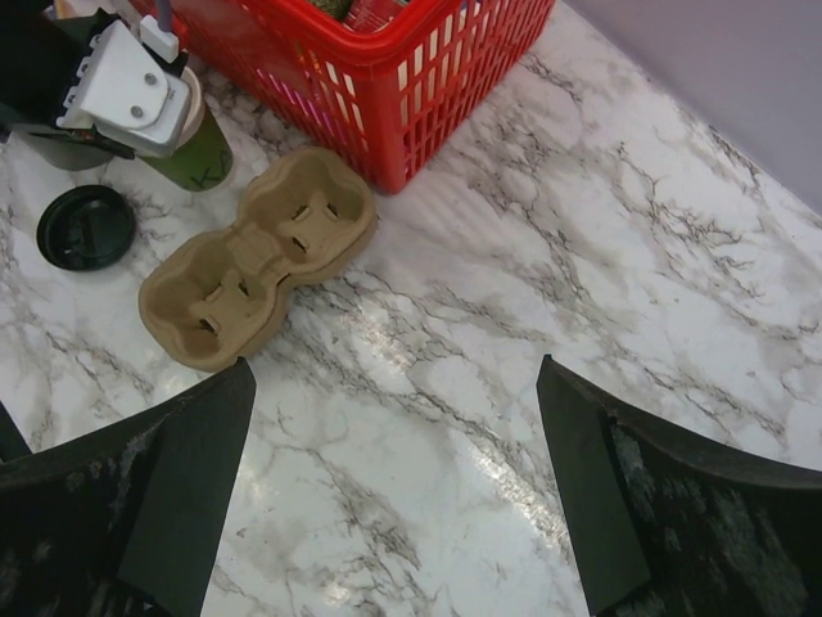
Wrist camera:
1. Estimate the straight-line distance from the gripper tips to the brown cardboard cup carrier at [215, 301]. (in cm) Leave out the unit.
35.6
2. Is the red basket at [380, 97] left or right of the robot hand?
left
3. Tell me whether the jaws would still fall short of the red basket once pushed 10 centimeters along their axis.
Yes.
